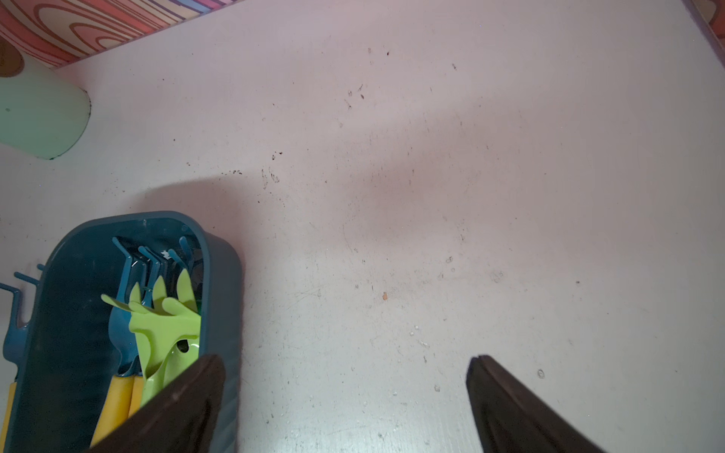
**Is the dark teal storage box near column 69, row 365 right of the gripper or left of it?**
left

**would 0.2 meters of forward travel leave the gripper short of the dark teal storage box
Return a boolean.**
False

